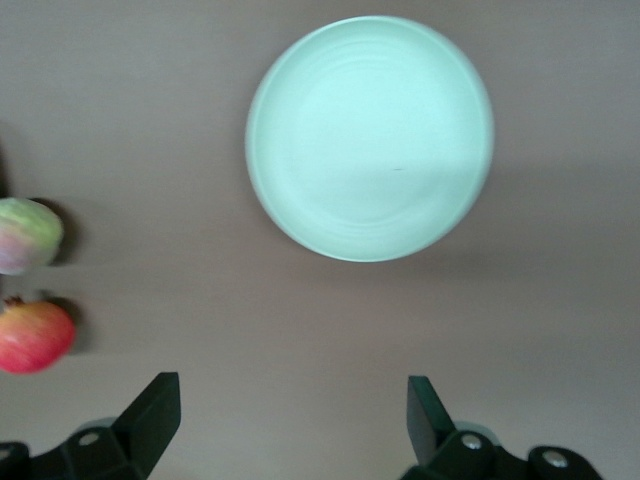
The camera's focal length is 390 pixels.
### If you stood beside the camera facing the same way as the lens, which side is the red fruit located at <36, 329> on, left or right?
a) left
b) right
a) left

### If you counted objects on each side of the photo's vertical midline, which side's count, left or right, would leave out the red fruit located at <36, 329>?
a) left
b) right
b) right

